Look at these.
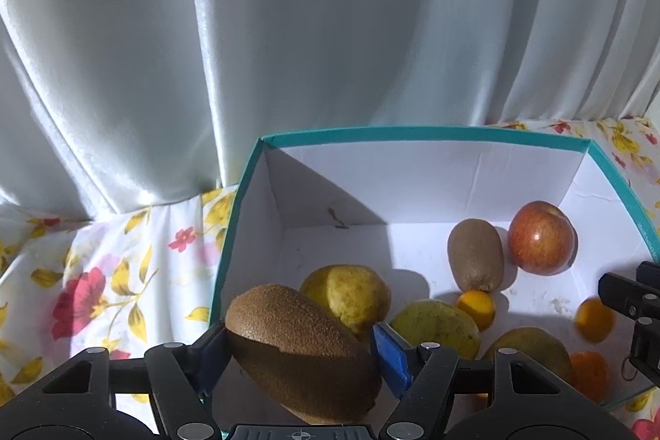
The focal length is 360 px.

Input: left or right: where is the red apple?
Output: right
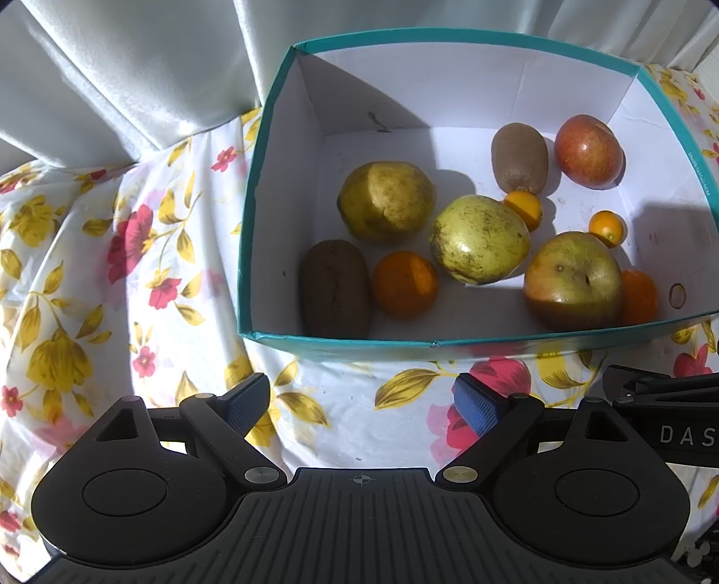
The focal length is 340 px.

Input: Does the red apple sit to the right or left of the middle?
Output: right
